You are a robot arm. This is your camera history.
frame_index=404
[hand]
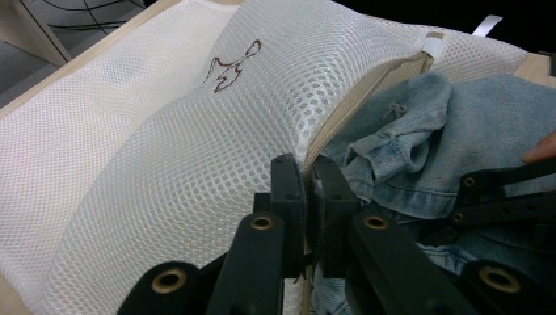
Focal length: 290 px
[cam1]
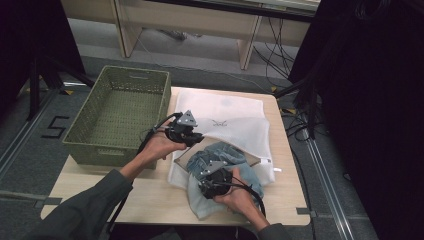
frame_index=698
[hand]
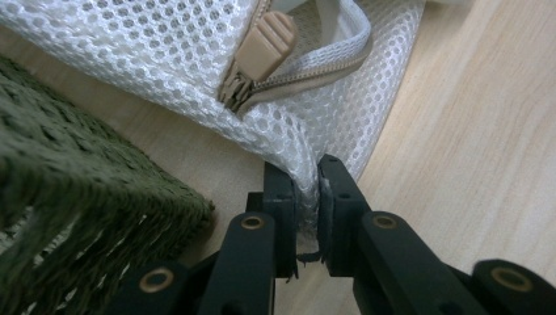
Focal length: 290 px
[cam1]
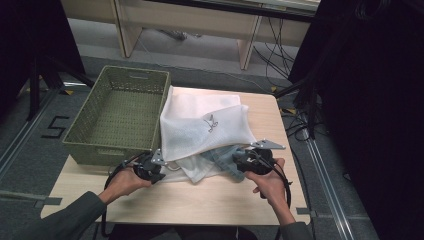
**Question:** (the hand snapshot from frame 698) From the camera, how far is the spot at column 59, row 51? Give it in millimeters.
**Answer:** Roughly 80 mm from the viewpoint.

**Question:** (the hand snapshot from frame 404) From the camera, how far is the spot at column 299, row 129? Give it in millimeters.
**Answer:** About 123 mm.

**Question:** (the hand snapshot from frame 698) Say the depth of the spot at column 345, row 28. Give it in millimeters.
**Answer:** Roughly 108 mm.

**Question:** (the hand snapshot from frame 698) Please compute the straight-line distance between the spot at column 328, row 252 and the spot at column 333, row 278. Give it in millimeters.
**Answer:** About 37 mm, straight-line.

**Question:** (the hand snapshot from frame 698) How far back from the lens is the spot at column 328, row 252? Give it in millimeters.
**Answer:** The spot at column 328, row 252 sits about 78 mm away.

